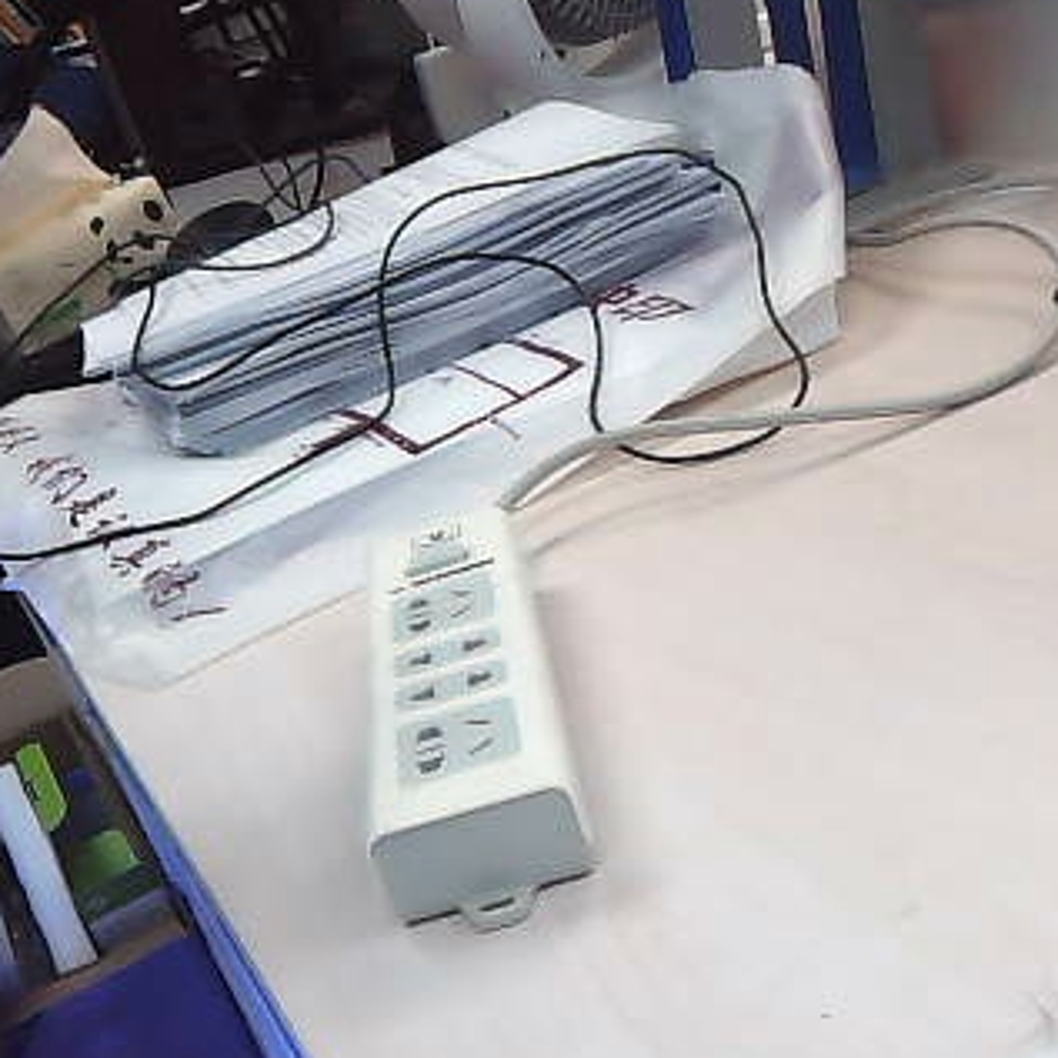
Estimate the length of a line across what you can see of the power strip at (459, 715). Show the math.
Real span ≈ 5.4 cm
Edges: (371, 738), (556, 691)
Span in pixels = √((556 − 371)² + (738 − 691)²) = 191 px
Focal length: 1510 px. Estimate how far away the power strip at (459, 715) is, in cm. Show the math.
Distance from the camera = focal length × real span / span in pixels = 1510 × 5.4 / 191 = 42.7 cm
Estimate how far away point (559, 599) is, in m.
0.560
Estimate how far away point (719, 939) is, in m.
0.374
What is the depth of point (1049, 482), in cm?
53.8
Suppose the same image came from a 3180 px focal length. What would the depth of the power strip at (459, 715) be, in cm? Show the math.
Distance from the camera = focal length × real span / span in pixels = 3180 × 5.4 / 191 = 89.9 cm
